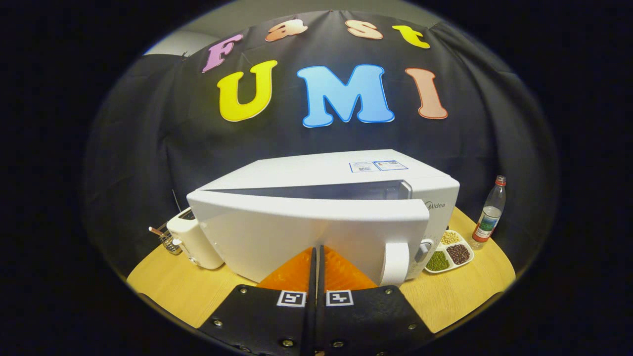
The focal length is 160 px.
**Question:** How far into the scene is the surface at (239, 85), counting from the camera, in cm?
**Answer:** The depth is 51.9 cm.

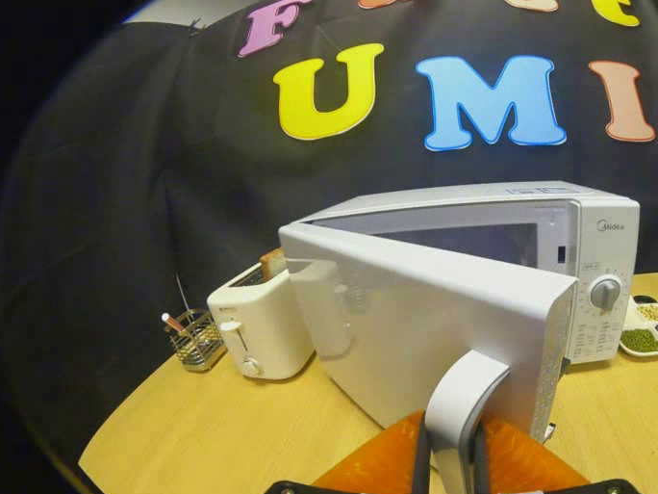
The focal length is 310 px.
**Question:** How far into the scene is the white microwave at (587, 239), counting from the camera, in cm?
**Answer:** The depth is 22.8 cm.

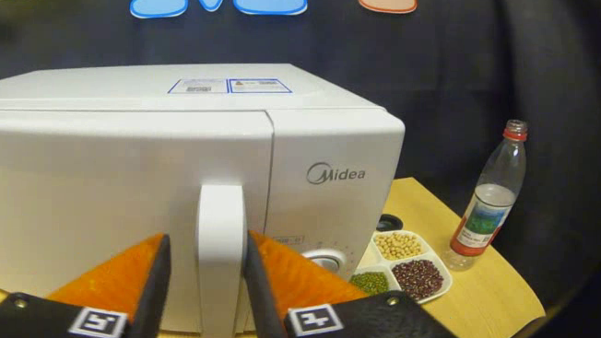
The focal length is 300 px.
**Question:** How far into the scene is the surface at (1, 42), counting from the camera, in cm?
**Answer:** The depth is 34.8 cm.

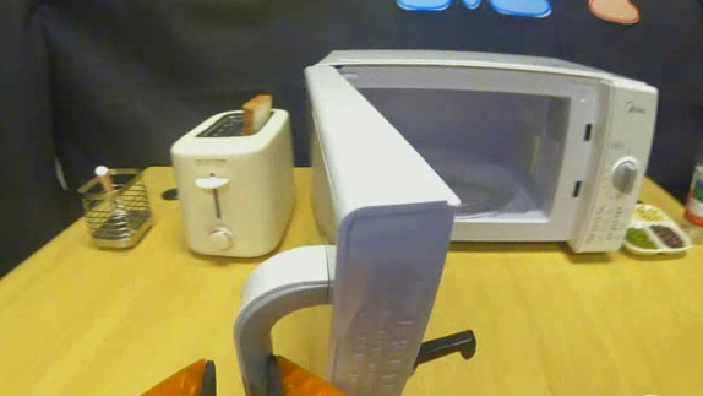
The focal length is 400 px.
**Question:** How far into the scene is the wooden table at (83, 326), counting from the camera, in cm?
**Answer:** The depth is 35.7 cm.

